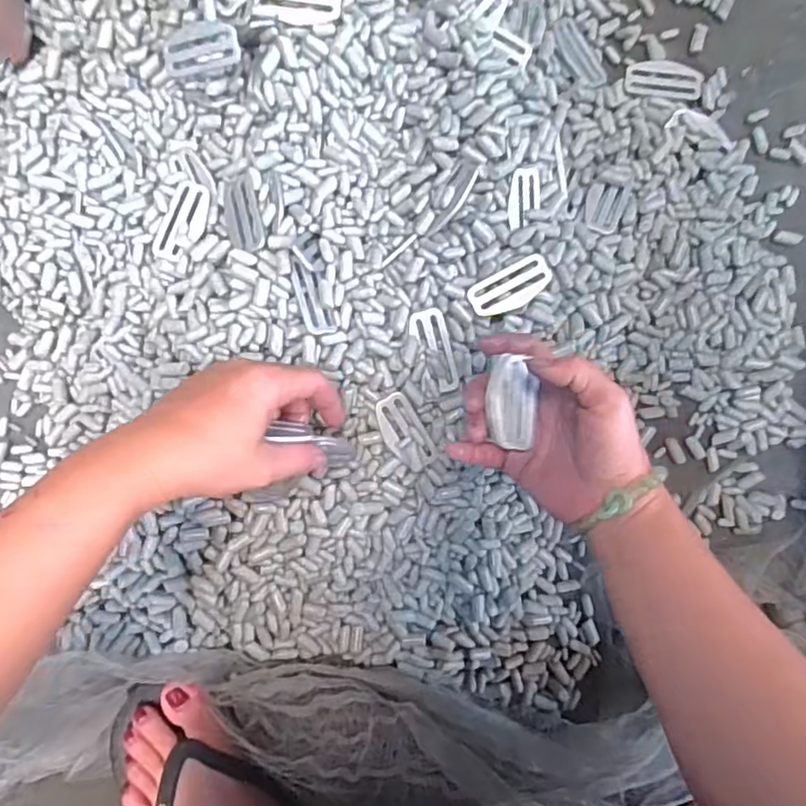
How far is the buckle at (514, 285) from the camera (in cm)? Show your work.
Edge pixels: (472, 310), (550, 268)
True span ≈ 6.2 cm
Apparent span = √((550 - 472)² + (310 - 268)²) = 89 px
Focal length ≈ 600 px
Depth = focal length · true span / apparent span = 600 · 6.2 / 89 = 41.8 cm
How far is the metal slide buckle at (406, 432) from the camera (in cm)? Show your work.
Edge pixels: (382, 398), (424, 468)
True span ≈ 5.8 cm
Apparent span = √((424 - 382)² + (468 - 398)²) = 82 px
Depth = focal length · true span / apparent span = 600 · 5.8 / 82 = 42.4 cm
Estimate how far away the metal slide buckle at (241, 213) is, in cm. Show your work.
Edge pixels: (235, 177), (254, 252)
True span ≈ 5.3 cm
Apparent span = √((254 - 235)² + (252 - 177)²) = 77 px
Depth = focal length · true span / apparent span = 600 · 5.3 / 77 = 41.3 cm
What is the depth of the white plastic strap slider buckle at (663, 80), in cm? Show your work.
Edge pixels: (624, 74), (702, 84)
True span ≈ 6.2 cm
Apparent span = √((702 - 624)² + (84 - 74)²) = 79 px
Depth = focal length · true span / apparent span = 600 · 6.2 / 79 = 47.1 cm
